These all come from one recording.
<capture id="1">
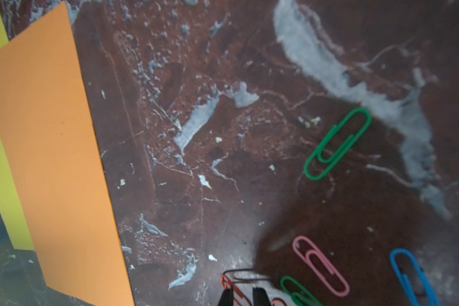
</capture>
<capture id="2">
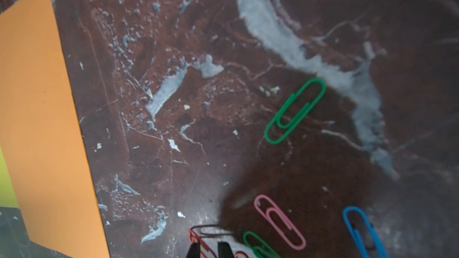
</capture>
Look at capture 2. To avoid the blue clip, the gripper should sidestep left.
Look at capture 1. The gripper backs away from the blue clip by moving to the left.
